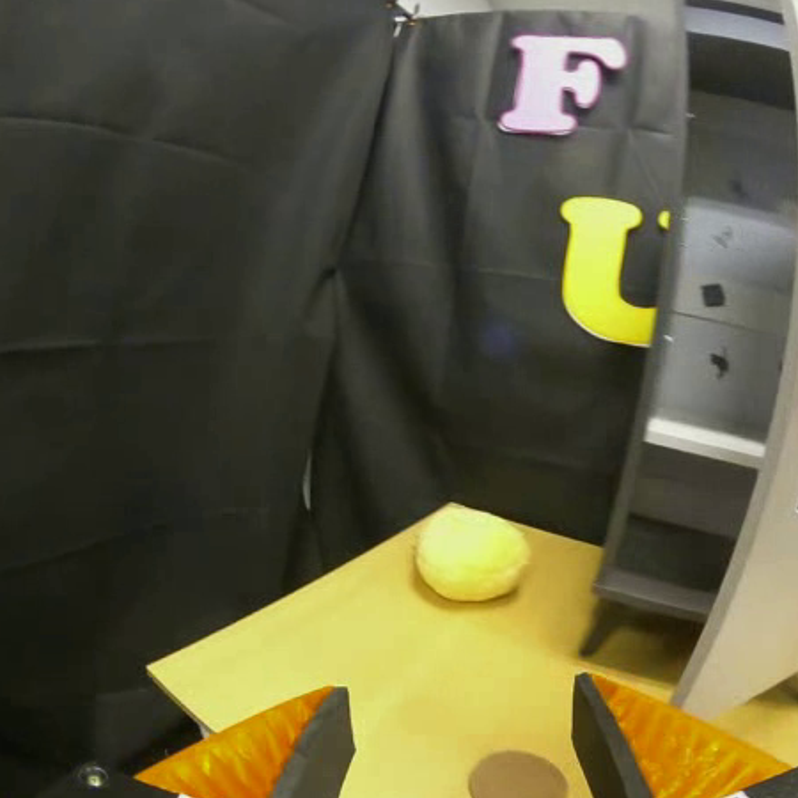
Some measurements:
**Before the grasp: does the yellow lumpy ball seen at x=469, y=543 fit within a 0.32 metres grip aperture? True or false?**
true

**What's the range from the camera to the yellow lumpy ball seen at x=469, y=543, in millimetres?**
796 millimetres

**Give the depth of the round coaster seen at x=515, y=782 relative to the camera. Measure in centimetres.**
44.2 centimetres

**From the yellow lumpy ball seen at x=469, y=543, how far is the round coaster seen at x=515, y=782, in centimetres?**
40.8 centimetres

